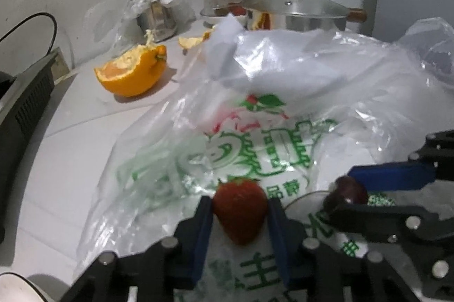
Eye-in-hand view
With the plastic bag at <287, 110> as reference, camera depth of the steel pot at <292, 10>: farther.
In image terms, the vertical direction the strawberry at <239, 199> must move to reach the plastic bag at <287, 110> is up.
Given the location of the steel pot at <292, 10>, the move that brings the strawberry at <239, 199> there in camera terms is 6.9 centimetres right, 20.4 centimetres up and 11.2 centimetres forward.
